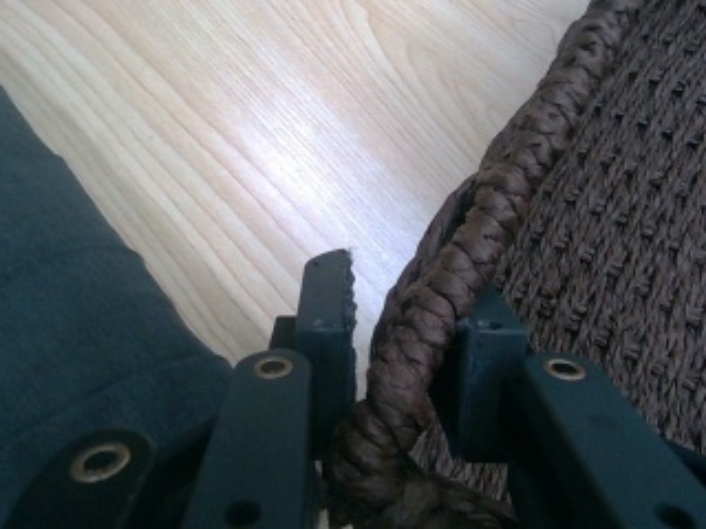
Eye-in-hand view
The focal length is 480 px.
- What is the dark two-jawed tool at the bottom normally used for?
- Gripping and picking up objects.
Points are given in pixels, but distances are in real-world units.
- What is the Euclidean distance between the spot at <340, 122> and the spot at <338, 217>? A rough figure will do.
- 2 in
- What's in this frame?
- A dark gripper straddles the braided edge of a brown woven item, with dark blue-green fabric on the left and a light wood-grain surface behind.
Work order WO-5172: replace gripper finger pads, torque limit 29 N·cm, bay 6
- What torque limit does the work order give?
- 29 N·cm
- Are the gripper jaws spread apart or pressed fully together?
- The jaws are spread apart, one on each side of the braided rim.
